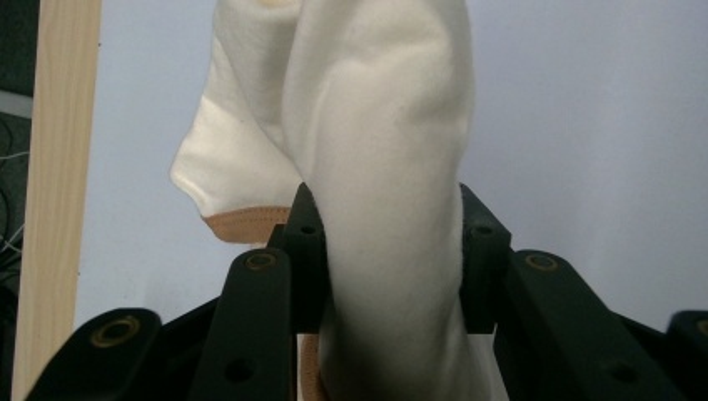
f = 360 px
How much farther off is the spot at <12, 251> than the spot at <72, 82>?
87.1 centimeters.
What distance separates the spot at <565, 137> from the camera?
21.9 centimeters.
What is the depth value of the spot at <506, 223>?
22.9 centimeters.
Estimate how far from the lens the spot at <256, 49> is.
10.7 centimeters.
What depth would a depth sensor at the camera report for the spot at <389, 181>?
7.4 centimeters.
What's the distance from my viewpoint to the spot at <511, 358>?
7.1 centimeters.
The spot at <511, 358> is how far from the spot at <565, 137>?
19.0 centimeters.
